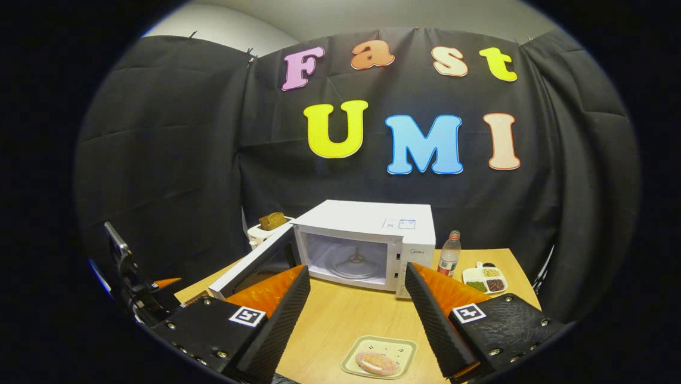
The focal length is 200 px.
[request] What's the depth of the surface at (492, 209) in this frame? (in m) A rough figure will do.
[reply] Looks like 0.66 m.
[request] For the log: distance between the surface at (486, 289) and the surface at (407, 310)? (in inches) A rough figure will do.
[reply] Around 11 in, point to point.
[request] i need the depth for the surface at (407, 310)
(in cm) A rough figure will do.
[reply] Roughly 41 cm from the viewpoint.
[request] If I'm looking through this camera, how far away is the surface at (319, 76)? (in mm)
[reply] It's 861 mm away.
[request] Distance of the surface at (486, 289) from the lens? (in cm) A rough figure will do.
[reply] 39 cm from the camera.
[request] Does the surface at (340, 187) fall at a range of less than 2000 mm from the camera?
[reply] Yes.
